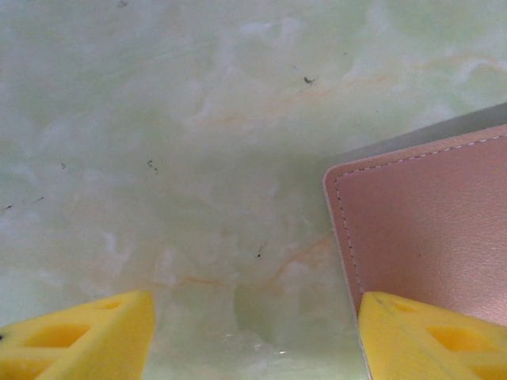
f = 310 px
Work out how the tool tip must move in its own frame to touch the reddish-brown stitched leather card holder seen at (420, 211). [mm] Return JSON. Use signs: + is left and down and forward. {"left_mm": -47, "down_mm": -23, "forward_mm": 8}
